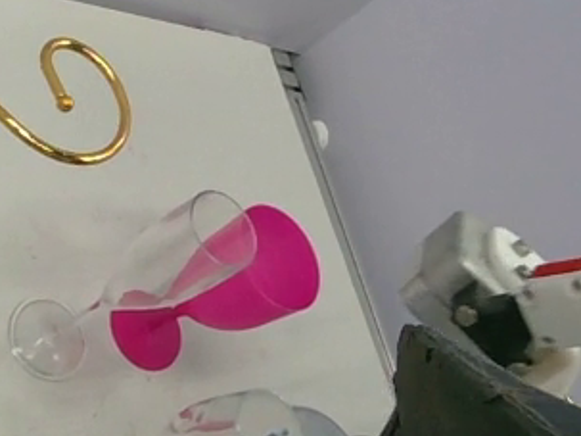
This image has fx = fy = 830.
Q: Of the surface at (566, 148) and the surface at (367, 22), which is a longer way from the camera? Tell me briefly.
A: It would be the surface at (367, 22).
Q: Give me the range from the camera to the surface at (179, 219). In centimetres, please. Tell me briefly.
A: Approximately 51.7 centimetres.
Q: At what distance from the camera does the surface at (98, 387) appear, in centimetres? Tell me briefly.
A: Depth: 64.7 centimetres.
